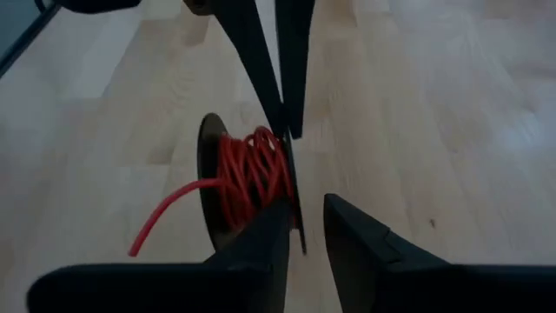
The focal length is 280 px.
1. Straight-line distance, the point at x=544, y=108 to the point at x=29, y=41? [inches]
21 inches
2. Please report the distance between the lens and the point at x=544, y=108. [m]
0.24 metres
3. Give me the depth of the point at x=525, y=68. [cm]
27 centimetres
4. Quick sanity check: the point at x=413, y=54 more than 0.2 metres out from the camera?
yes
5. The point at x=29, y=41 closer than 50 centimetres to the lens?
yes
